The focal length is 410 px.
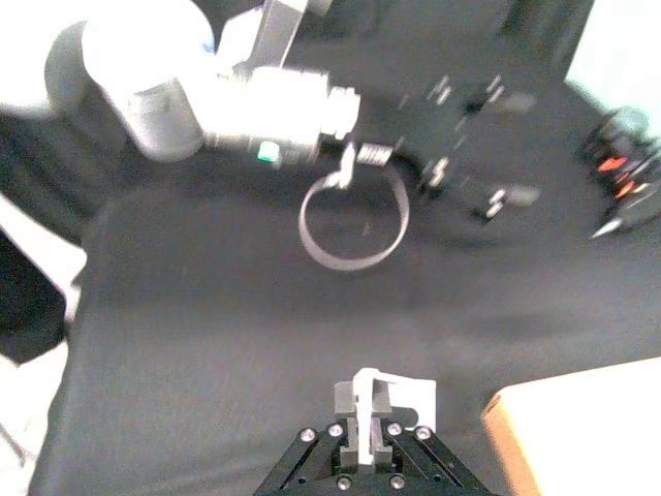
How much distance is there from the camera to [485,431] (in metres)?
0.26

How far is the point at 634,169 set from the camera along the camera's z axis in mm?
384

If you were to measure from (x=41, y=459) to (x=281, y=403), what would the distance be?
147mm

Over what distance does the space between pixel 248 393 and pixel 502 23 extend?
0.78m

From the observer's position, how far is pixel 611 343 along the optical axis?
1.003 feet

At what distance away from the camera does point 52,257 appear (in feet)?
3.65

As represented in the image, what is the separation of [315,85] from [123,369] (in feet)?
0.76

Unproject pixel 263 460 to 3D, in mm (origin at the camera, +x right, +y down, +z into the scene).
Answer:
(-40, 128, 245)

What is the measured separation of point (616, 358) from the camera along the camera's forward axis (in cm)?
29.8

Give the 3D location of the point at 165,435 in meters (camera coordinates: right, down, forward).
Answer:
(-0.103, 0.117, 0.252)

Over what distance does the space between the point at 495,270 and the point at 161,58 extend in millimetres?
294

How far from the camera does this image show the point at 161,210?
0.38 metres

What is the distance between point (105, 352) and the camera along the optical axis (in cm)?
28.7

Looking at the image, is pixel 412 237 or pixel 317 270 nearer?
pixel 317 270

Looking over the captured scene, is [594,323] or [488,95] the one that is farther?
[594,323]

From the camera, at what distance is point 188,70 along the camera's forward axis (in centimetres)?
24.4

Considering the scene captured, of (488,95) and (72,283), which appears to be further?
(72,283)
